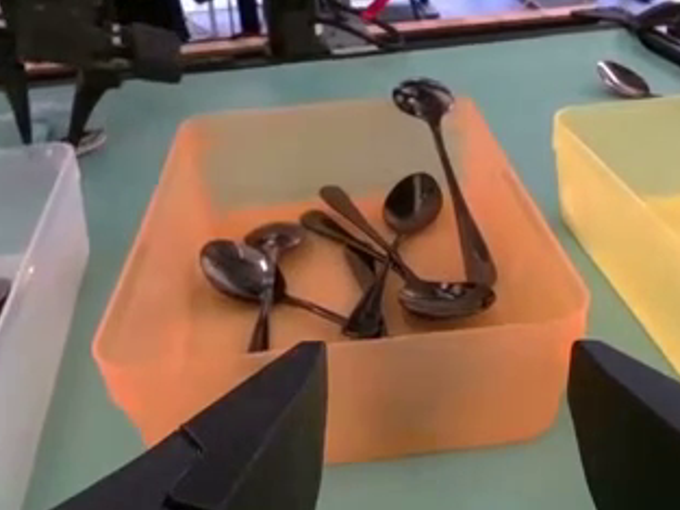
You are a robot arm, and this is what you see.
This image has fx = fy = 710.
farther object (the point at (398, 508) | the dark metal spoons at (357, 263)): the dark metal spoons at (357, 263)
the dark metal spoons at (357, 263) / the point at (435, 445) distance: 15.1 centimeters
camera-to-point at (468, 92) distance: 70.1 centimeters
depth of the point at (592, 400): 9.5 centimeters
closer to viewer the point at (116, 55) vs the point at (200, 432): the point at (200, 432)
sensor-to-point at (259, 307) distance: 39.8 centimeters
